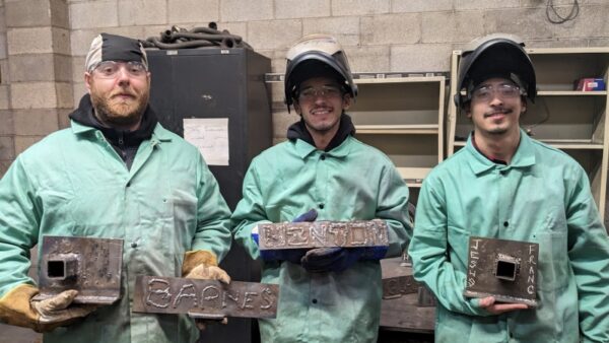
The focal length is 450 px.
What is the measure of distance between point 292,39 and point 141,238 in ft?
7.26

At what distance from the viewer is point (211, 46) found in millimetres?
2705

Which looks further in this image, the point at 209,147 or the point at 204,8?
the point at 204,8

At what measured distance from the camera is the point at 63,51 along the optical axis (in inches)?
136

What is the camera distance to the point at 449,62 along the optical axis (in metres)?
3.03

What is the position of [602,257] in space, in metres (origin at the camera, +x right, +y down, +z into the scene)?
(0.84, 0.24, 1.28)

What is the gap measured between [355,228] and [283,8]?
2266mm

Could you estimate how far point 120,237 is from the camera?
135 cm

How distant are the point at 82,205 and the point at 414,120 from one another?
232cm

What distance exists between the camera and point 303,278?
1.50 meters

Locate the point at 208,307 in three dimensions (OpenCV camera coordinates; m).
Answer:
(-0.28, 0.40, 1.32)

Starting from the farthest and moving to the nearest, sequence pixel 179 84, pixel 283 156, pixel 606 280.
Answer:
pixel 179 84
pixel 283 156
pixel 606 280

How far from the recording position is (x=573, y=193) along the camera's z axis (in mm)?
1301

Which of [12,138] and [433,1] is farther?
[12,138]

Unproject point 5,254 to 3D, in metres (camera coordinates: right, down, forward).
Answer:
(-0.85, 0.23, 1.29)

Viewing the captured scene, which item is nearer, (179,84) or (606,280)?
(606,280)

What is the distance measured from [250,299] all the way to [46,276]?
0.57 metres

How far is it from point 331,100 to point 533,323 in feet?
2.98

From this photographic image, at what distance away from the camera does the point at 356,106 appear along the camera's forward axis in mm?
3186

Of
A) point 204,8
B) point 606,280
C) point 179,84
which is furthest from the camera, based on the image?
point 204,8

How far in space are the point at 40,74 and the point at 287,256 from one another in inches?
115

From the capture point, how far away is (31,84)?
342cm

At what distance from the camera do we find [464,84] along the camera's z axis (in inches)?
55.7
